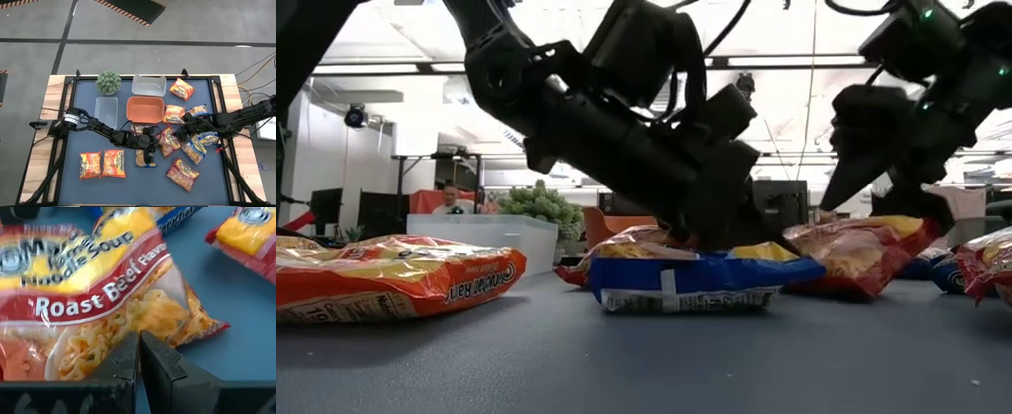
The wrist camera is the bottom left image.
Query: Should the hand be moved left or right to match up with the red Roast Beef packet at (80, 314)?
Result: left
